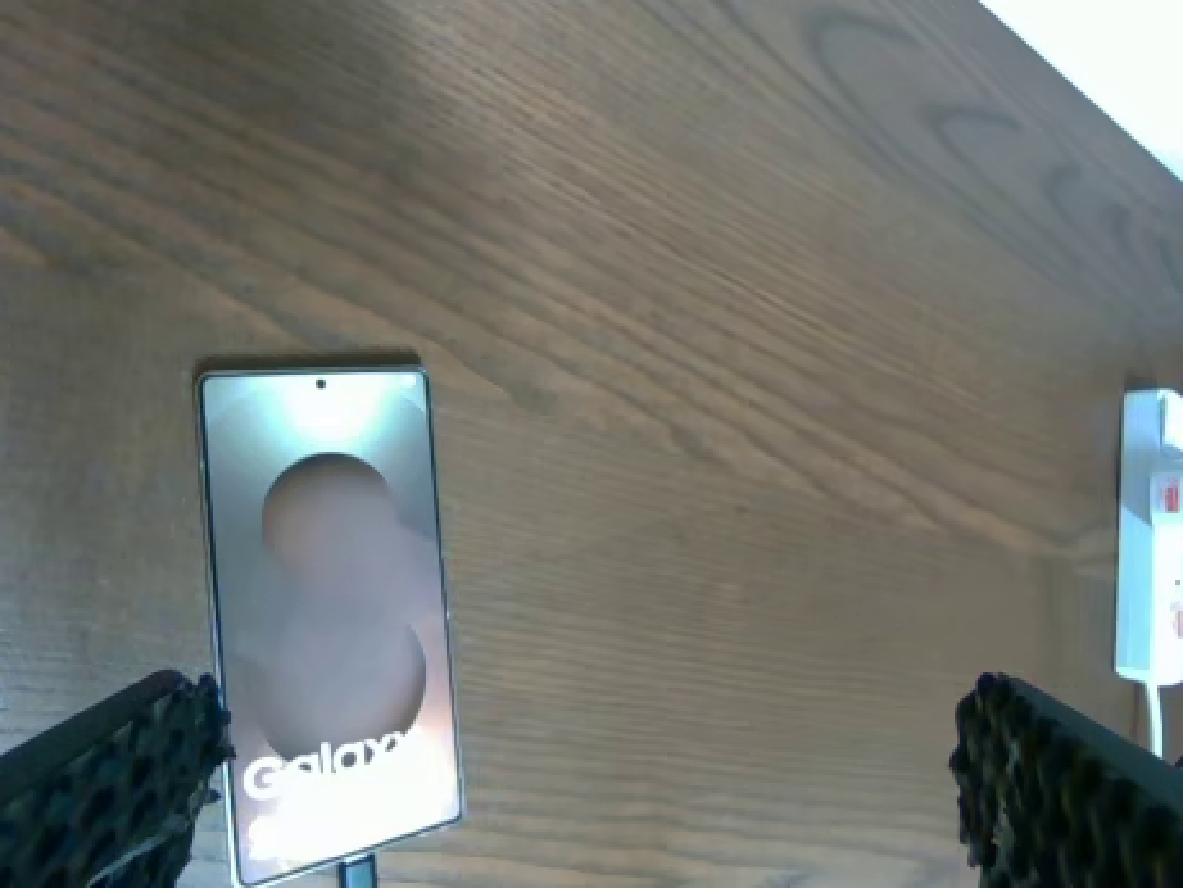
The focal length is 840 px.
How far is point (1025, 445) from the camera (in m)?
0.534
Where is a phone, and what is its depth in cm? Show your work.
Pixel: (319, 460)
Edges: (214, 630), (447, 611)
Size in the image = √((447 - 214)² + (630 - 611)²) = 234 px
True size ≈ 7.6 cm
Depth = focal length · true size / size in the image = 840 · 7.6 / 234 = 27.3 cm
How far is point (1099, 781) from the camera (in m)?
0.076
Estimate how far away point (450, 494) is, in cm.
31.4
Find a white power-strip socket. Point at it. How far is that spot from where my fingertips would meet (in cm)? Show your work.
Where the fingertips would meet: at (583, 721), depth ≈ 9.5 cm
White power-strip socket: at (1181, 506), depth ≈ 54.7 cm
Forward = object depth - fingertip depth = 54.7 - 9.5 = 45.2 cm
Right of the fingertips ≈ 39.1 cm
Down from the fingertips ≈ 1.9 cm
Distance = √(forward² + right² + down²) = √(45.2² + 39.1² + 1.9²) = 59.8 cm
